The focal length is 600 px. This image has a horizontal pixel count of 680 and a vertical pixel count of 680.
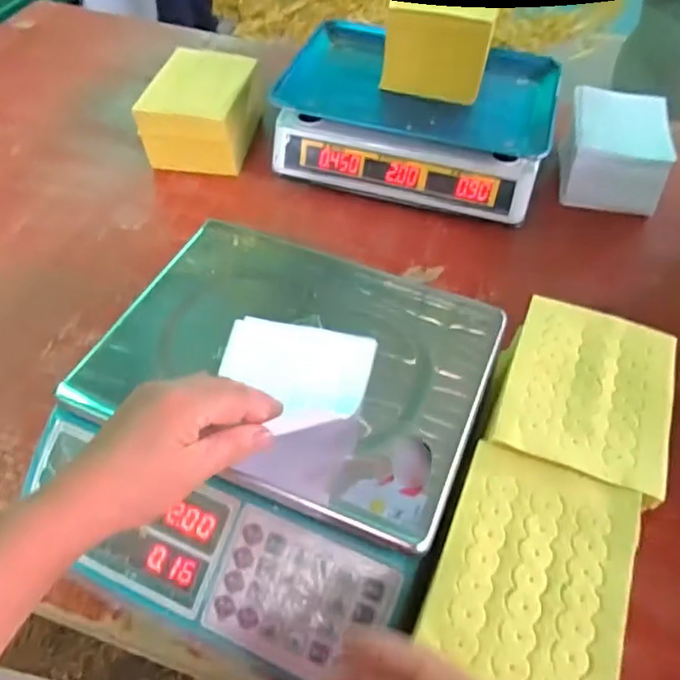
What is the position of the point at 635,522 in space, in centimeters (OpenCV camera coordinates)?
(19.7, 12.1, 40.2)

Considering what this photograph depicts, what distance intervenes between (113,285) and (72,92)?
0.507 m

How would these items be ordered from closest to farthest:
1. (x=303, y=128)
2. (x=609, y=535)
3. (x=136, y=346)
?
1. (x=609, y=535)
2. (x=136, y=346)
3. (x=303, y=128)

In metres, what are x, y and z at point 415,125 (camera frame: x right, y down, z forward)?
(0.089, -0.251, 0.708)

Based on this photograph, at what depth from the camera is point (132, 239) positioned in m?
0.710

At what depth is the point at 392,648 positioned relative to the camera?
31.5 centimetres

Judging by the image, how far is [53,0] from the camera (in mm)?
1149

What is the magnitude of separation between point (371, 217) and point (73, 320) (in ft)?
1.188

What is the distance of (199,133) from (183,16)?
212.4 centimetres

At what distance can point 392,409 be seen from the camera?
1.509 feet

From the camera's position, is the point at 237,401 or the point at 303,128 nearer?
the point at 237,401

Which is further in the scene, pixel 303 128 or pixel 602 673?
pixel 303 128

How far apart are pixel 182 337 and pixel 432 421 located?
0.208 m

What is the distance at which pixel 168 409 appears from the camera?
34.2cm

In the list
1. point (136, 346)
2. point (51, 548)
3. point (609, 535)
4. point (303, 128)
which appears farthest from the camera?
point (303, 128)

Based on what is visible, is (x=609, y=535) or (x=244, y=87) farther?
(x=244, y=87)

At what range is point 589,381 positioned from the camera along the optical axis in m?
0.474

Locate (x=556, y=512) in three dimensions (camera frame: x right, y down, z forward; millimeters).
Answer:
(146, 117, 409)

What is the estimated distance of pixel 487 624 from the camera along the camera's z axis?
0.365 metres

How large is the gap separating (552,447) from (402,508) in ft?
0.401

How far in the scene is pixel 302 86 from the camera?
734 mm

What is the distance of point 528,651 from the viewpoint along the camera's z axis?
0.356 metres

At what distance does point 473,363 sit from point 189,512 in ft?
0.802
